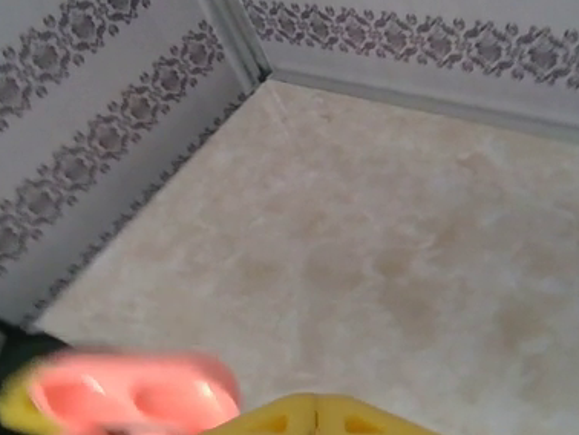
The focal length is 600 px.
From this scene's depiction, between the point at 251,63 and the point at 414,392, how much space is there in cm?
58.5

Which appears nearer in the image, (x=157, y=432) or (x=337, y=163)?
(x=157, y=432)

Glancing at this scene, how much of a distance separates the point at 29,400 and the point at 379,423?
140 mm

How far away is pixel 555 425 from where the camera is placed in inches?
17.16

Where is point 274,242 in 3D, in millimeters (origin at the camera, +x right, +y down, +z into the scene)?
(-15, 27, 660)

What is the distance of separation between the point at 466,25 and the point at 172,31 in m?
0.402

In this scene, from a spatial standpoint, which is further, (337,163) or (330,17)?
(330,17)

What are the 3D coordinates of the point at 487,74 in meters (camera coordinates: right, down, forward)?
(0.219, -0.158, 0.651)

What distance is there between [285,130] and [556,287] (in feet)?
1.314

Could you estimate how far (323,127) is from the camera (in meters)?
0.756

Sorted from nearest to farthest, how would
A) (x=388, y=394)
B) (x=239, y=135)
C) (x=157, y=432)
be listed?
(x=157, y=432), (x=388, y=394), (x=239, y=135)

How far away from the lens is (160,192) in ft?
2.623

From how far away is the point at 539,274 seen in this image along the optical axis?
517 millimetres

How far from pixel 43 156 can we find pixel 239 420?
731 mm

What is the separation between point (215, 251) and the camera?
686 millimetres

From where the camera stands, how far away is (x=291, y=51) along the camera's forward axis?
2.816 ft

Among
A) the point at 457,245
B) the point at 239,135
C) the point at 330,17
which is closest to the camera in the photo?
the point at 457,245

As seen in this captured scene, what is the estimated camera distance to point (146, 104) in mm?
825

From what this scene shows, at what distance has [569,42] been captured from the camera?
0.556 metres

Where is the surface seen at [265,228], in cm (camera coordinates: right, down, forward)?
(-2.6, 1.2, 68.0)

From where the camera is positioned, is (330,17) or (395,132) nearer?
(395,132)

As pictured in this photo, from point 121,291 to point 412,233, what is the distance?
338mm

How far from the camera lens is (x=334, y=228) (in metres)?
0.641
